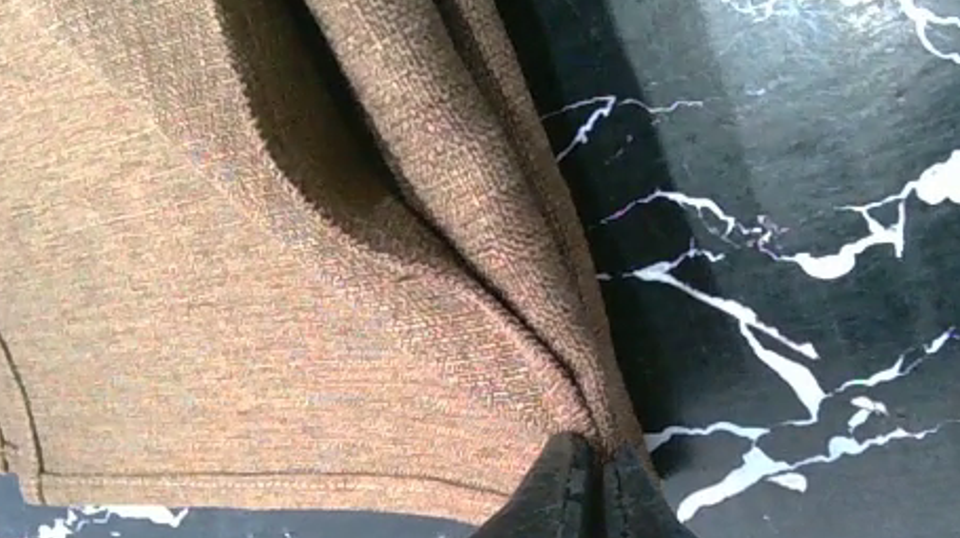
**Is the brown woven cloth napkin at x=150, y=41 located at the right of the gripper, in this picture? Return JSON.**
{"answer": false}

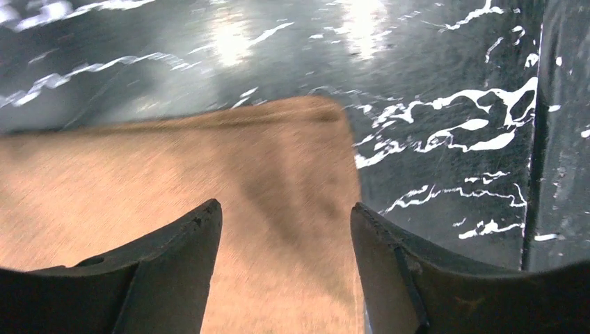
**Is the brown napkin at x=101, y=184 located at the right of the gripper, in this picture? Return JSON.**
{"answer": false}

